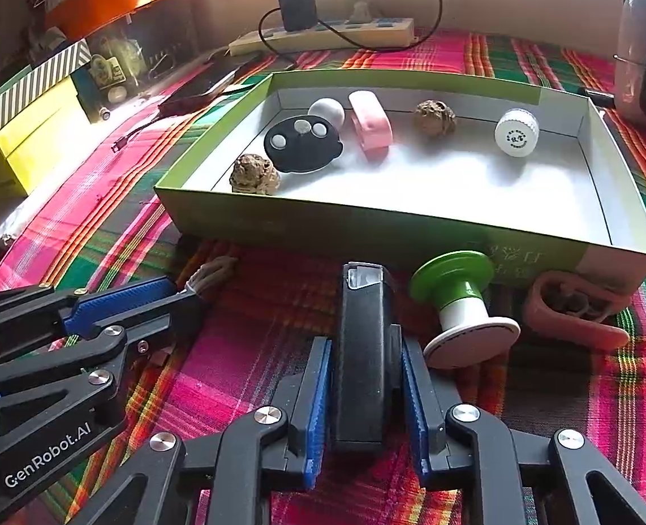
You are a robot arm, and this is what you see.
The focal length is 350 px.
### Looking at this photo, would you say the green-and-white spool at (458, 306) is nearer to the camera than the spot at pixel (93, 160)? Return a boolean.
True

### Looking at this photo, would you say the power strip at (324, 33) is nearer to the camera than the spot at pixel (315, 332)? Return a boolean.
False

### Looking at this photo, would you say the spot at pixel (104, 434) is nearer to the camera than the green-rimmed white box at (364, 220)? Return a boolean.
True

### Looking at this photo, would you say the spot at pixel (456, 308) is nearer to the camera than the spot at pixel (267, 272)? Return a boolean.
True

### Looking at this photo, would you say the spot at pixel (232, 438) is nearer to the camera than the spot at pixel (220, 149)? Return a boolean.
True

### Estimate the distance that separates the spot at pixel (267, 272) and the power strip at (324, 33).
Estimated: 36 centimetres.

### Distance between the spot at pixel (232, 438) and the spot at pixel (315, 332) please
Roughly 7 centimetres in a straight line.

